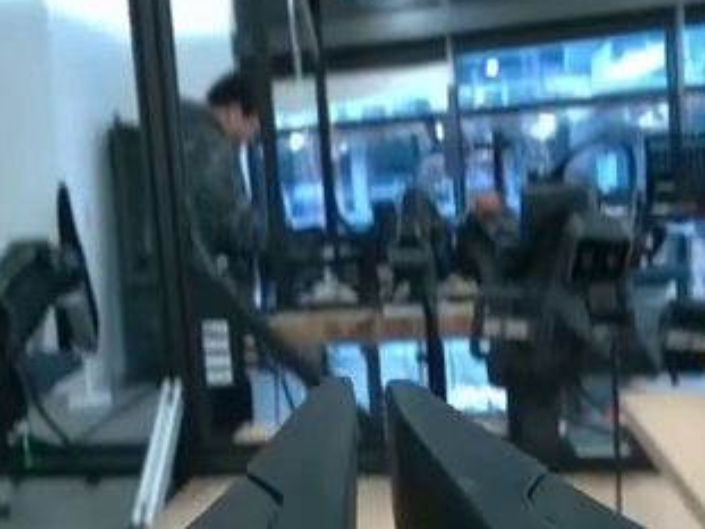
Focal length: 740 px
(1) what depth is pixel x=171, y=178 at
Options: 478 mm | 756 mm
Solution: 756 mm
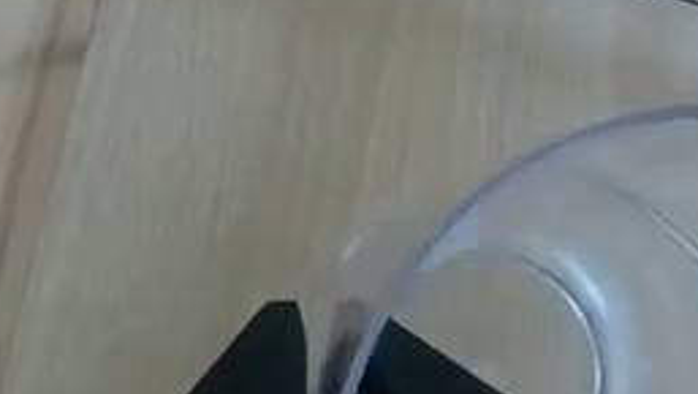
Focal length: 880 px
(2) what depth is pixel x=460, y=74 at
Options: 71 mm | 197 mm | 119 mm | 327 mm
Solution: 197 mm
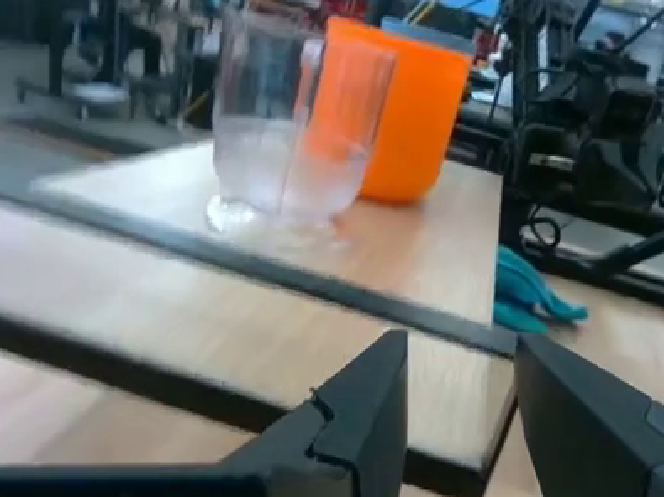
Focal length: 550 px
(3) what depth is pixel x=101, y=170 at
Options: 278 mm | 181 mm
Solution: 278 mm
